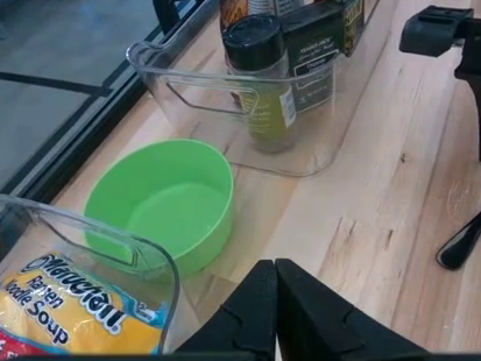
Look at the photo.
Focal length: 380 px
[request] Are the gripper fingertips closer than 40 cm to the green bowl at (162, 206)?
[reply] yes
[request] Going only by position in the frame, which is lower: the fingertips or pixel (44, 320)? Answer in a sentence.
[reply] In the frame, pixel (44, 320) appears lower than the fingertips.
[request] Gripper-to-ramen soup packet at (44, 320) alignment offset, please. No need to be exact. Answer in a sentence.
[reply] Aligning the claw with the ramen soup packet at (44, 320) in the gripper's frame takes 11 cm left and 6 cm down.
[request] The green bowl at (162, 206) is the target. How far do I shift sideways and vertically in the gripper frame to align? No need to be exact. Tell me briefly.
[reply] You'd move 8 cm left and 6 cm down.
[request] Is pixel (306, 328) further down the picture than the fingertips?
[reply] Yes.
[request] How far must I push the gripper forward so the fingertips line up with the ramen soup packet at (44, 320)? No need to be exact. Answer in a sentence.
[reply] The approach depth from the fingertips to the ramen soup packet at (44, 320) is about 6 cm.
